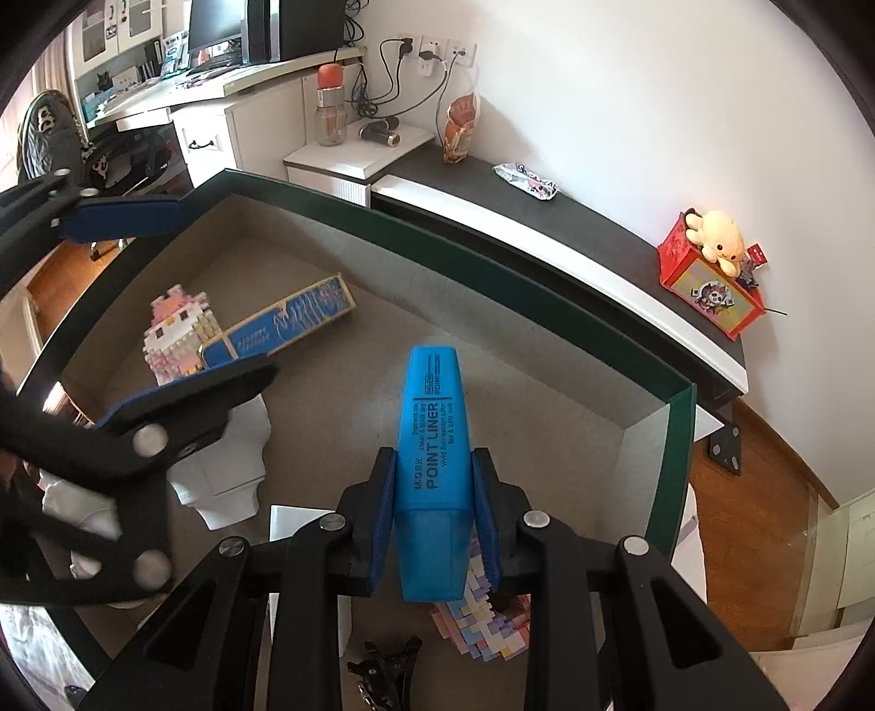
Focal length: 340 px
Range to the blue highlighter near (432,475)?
Roughly 10.4 centimeters

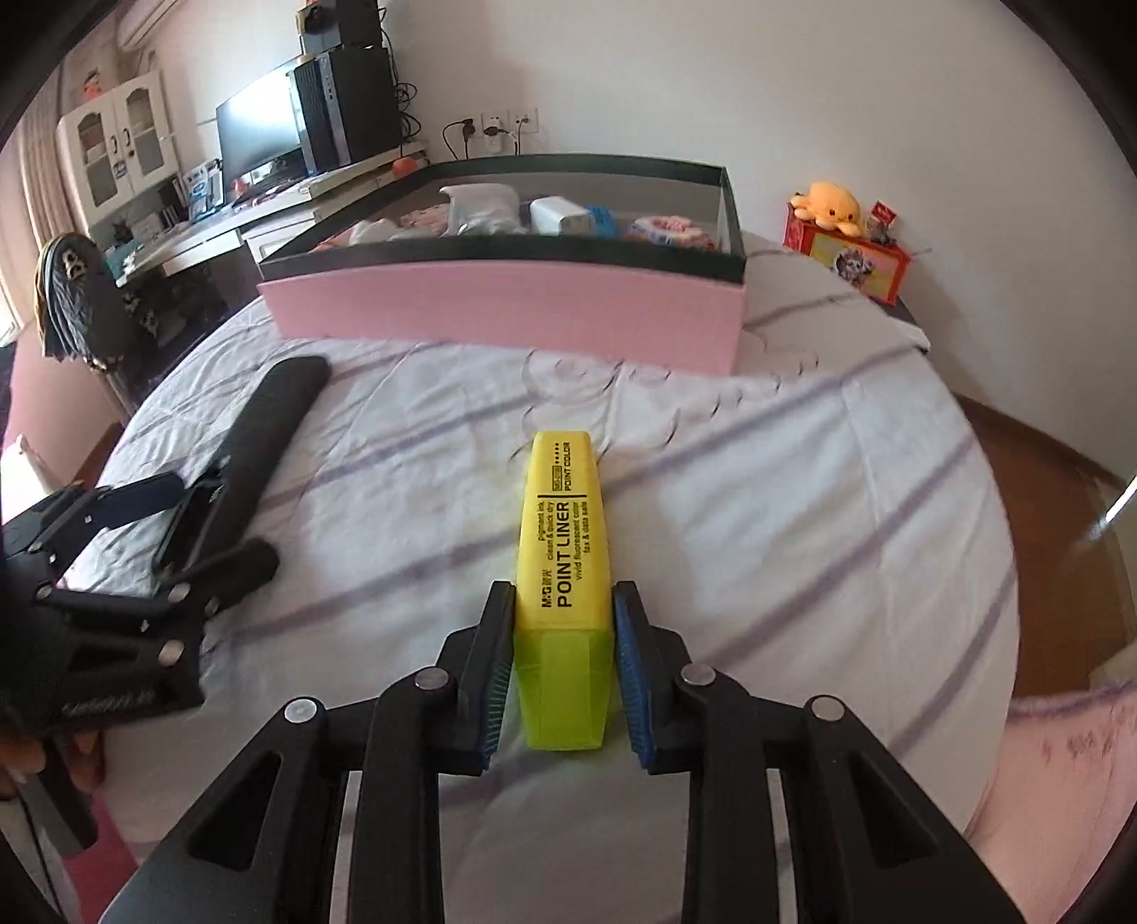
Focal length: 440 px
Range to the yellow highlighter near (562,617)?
Roughly 10.5 centimeters

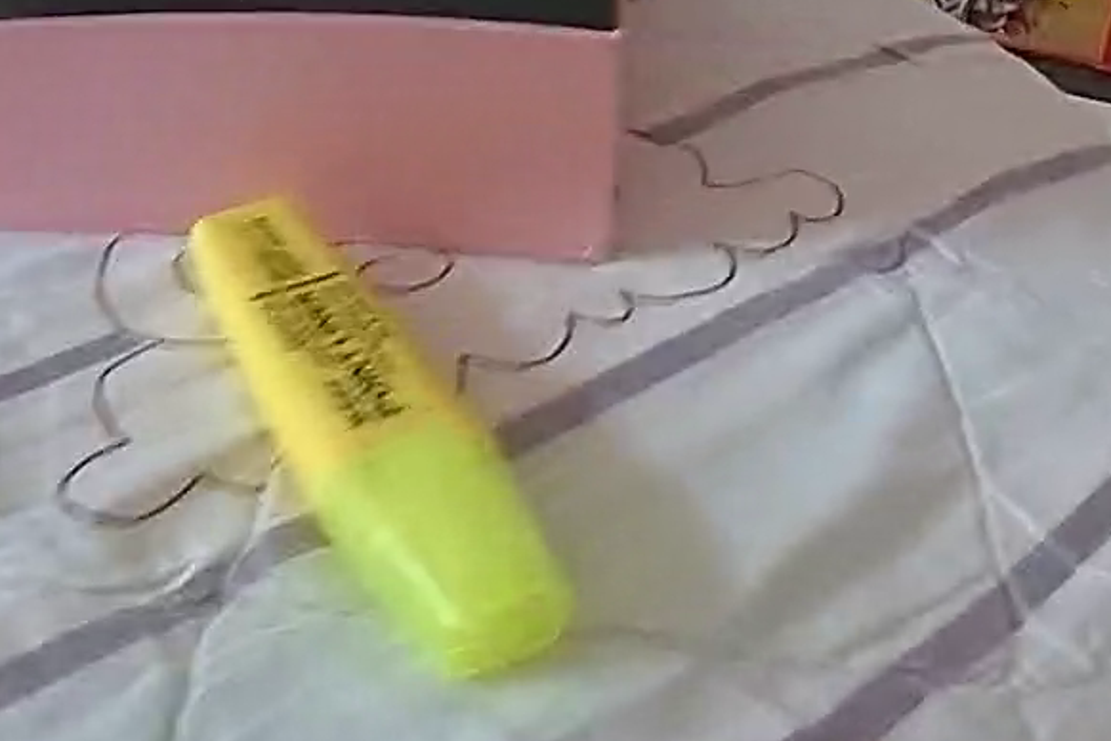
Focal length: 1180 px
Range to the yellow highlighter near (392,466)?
Roughly 15.3 centimeters

